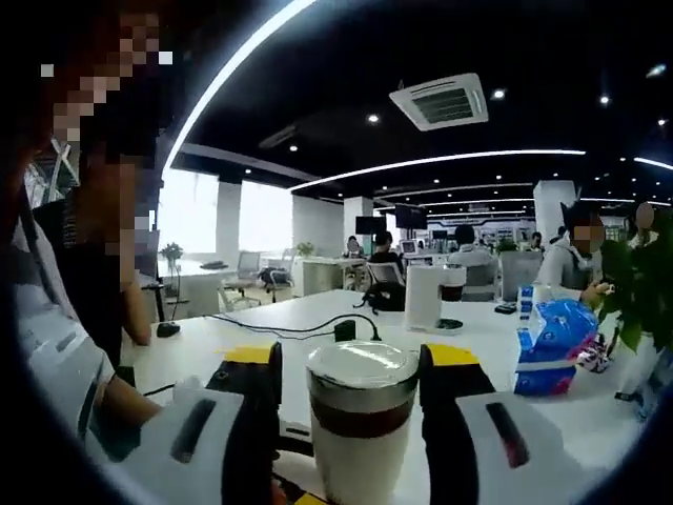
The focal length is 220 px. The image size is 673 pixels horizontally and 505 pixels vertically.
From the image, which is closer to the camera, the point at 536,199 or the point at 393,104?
the point at 393,104

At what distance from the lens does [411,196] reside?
19.090ft

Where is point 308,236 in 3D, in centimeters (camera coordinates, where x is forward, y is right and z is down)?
(597.9, -110.1, -29.8)

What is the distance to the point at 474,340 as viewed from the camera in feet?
1.750

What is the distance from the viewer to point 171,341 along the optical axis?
0.456m

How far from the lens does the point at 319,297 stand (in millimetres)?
1184

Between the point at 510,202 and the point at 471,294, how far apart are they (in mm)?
4775

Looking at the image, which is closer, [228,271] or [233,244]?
[228,271]

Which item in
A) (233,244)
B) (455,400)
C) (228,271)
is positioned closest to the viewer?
(455,400)

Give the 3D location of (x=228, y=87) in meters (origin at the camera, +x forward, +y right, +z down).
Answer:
(2.011, -1.570, -2.077)

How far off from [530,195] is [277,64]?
656.9cm

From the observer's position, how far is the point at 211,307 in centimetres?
244.9

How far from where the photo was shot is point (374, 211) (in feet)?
20.386

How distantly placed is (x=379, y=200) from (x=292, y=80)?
4416 mm

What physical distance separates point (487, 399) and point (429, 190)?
607.2 cm

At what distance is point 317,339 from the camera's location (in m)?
0.620

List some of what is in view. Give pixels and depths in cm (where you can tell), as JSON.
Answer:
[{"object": "green plant", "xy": [641, 284]}, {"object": "blue pack", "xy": [555, 347]}, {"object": "cup lid", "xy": [363, 368], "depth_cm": 8.9}, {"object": "black cable", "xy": [284, 328]}, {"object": "white machine", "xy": [434, 298], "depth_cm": 65.4}]

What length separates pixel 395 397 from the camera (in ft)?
0.257
